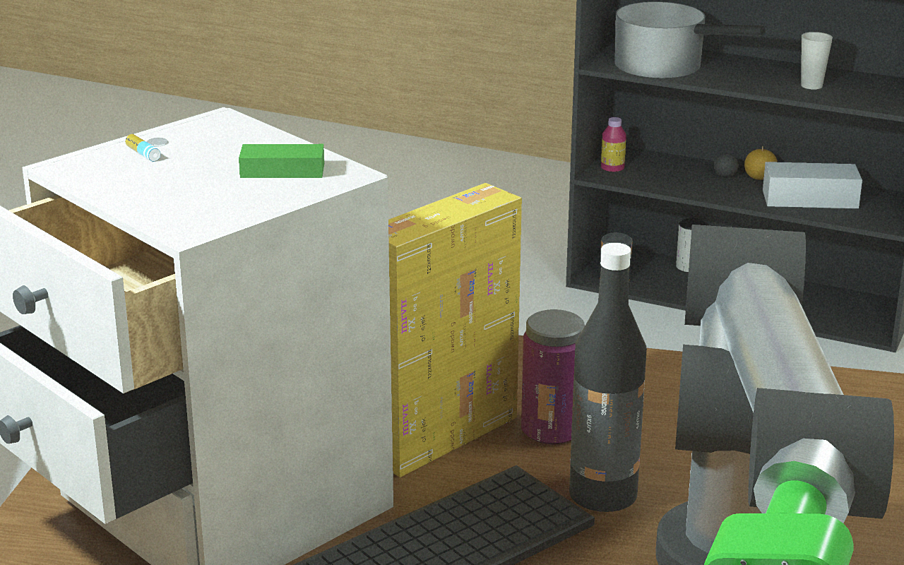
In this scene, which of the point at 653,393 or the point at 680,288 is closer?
the point at 653,393

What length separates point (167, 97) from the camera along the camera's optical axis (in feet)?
16.534

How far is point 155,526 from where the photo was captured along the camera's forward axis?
161.8 centimetres

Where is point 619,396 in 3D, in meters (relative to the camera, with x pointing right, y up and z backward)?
(0.176, -0.120, -1.692)

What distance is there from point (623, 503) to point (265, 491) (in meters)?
0.403

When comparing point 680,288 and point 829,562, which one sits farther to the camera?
point 680,288

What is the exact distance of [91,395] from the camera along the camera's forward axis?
170.4 cm

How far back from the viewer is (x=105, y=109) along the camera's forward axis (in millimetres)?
4944

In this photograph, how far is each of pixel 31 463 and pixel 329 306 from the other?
1.088ft

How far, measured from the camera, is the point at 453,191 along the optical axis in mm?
4387

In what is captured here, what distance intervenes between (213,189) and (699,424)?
1.717 ft

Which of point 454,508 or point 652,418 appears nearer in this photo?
point 454,508

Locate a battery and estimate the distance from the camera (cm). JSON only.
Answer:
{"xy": [143, 147], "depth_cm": 162.6}

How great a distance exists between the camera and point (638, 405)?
1713 mm

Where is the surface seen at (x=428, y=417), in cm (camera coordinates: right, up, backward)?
(-2.7, -15.3, -181.6)

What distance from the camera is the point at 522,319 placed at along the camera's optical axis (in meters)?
3.720

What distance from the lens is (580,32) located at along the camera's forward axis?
358.3 centimetres

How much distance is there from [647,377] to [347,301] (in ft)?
1.803
